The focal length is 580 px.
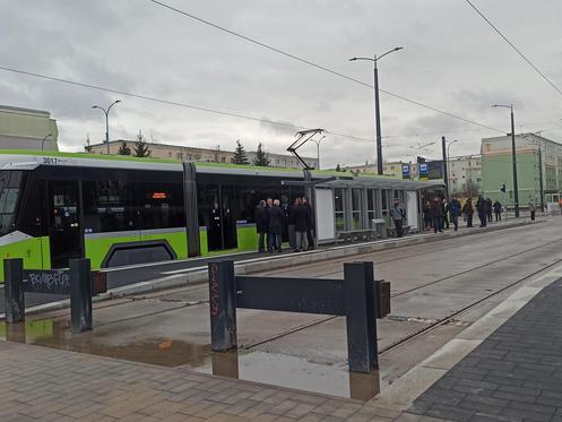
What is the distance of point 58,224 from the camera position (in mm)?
13330

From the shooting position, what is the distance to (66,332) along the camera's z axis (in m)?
7.58

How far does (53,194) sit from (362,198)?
43.6 ft

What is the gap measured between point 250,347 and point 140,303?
4086 mm

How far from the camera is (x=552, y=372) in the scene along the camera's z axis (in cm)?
472

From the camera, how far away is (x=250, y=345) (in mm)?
6407

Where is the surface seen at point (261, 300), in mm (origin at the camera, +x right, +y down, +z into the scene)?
(-197, 913, 5920)

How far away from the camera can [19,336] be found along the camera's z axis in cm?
744

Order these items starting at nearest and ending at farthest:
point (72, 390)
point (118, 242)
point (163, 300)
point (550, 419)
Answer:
point (550, 419) → point (72, 390) → point (163, 300) → point (118, 242)

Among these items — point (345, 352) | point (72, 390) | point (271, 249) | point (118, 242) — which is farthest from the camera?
point (271, 249)

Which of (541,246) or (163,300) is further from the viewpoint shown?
(541,246)

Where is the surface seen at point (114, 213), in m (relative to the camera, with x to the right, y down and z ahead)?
(-4.20, 0.06, 14.60)

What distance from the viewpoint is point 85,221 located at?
45.5 ft

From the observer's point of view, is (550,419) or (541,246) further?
(541,246)

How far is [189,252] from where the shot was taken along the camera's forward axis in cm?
1656

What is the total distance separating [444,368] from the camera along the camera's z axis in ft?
16.3

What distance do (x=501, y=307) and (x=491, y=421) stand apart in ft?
13.8

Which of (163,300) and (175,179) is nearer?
(163,300)

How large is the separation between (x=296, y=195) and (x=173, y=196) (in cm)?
616

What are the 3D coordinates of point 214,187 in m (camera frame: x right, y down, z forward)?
(-2.01, -0.71, 17.39)

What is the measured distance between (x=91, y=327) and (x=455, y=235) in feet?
69.3

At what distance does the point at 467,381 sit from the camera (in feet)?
15.0

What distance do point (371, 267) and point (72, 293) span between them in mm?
4253
